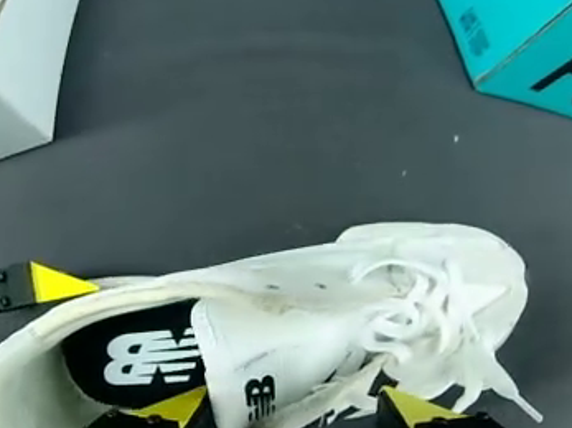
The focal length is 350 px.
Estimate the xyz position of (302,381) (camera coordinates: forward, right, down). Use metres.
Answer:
(0.121, 0.006, 0.063)

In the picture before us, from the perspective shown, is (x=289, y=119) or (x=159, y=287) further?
(x=289, y=119)

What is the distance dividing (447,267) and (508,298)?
0.053m

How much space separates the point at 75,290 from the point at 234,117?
14.4 centimetres

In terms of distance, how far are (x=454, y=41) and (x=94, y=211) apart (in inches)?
12.87

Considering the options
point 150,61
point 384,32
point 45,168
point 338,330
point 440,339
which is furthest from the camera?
point 384,32

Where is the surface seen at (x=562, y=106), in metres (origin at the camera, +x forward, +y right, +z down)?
(0.260, 0.274, -0.123)

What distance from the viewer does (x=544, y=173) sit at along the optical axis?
256 millimetres

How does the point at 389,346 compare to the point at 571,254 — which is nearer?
the point at 389,346

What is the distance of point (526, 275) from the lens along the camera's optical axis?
0.232 meters

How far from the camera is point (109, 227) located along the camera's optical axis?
0.200m

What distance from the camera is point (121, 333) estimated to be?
0.148 meters

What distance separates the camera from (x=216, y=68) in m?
0.233

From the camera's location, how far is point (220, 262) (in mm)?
204

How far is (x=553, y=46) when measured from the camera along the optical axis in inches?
7.22

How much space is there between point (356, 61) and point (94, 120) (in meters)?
0.195

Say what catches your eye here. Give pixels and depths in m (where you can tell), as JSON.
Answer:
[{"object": "dark insole", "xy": [126, 359], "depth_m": 0.147}, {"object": "laces", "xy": [429, 308]}]

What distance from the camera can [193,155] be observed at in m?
0.217
